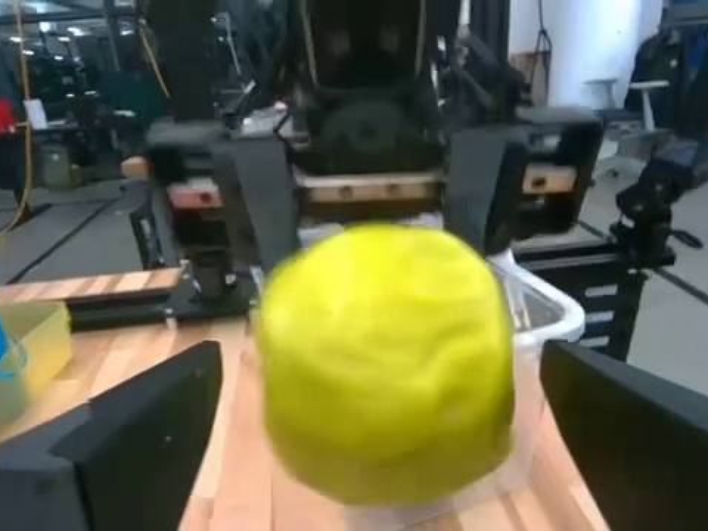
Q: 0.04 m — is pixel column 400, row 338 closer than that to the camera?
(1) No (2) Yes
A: 1
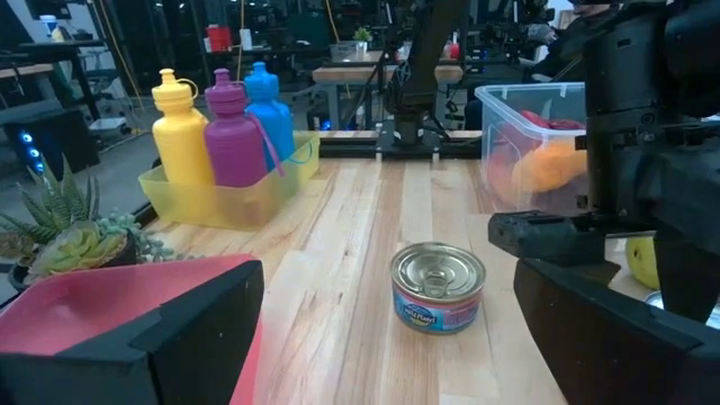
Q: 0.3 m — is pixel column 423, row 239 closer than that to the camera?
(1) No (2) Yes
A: 1
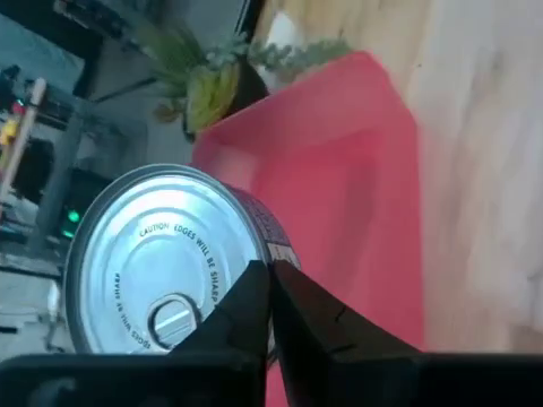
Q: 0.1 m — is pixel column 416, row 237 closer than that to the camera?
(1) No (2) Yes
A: 1
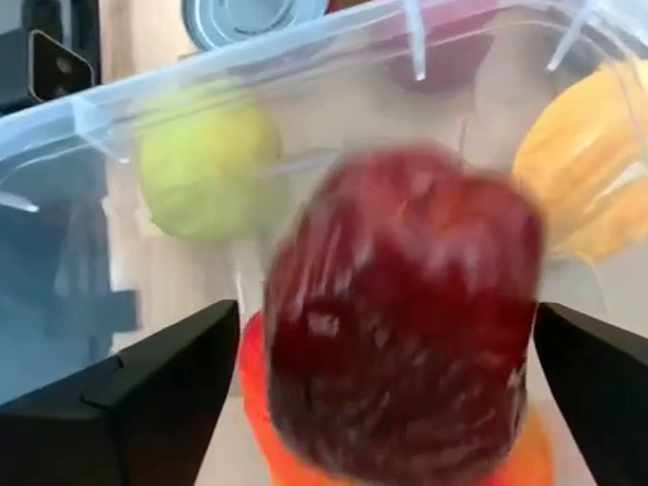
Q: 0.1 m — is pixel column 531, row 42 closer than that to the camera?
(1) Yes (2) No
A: 2
